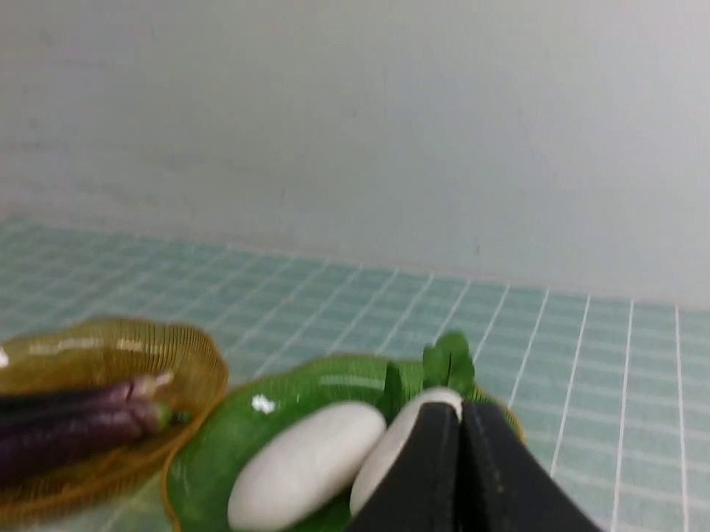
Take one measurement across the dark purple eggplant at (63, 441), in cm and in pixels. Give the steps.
Actual size ≈ 4.2 cm
Opposite edges: (52, 410), (71, 462)
Apparent size = √((71 − 52)² + (462 − 410)²) = 55 px
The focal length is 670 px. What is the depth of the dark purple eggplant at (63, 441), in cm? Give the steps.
Depth = focal length × actual size / apparent size = 670 × 4.2 / 55 = 51.2 cm
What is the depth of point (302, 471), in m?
0.451
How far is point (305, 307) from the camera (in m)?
0.752
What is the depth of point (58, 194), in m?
0.955
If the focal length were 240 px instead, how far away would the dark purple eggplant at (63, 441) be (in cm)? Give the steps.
Depth = focal length × actual size / apparent size = 240 × 4.2 / 55 = 18.3 cm
